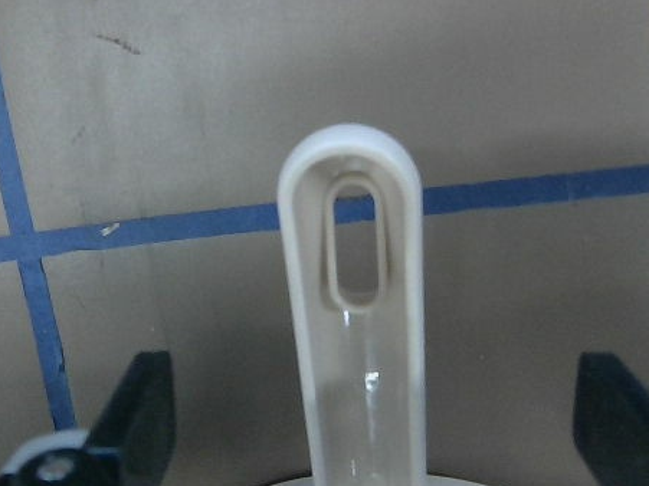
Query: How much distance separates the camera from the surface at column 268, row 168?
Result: 239 mm
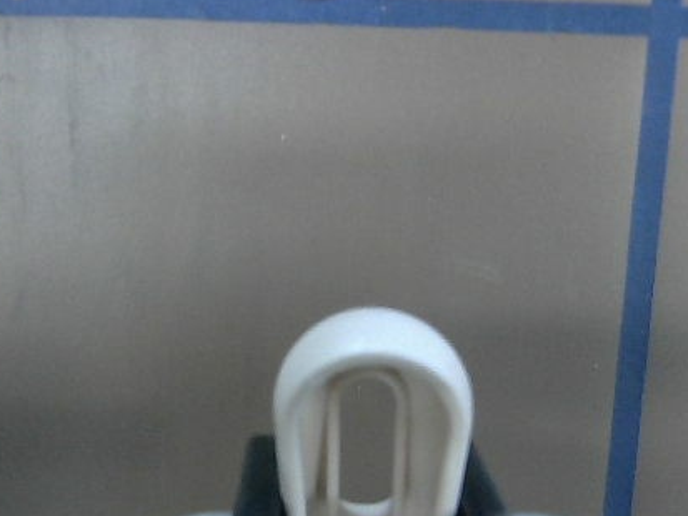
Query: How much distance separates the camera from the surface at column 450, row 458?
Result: 134 mm
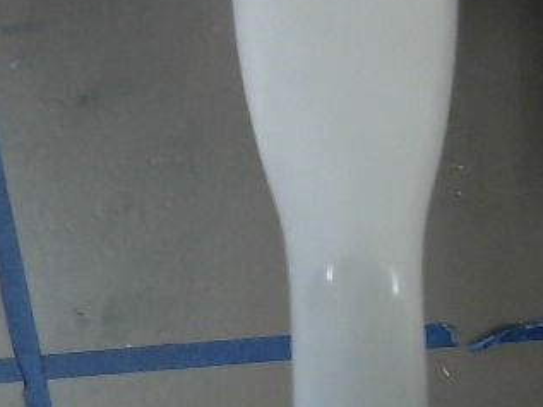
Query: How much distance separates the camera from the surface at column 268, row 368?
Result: 290 mm
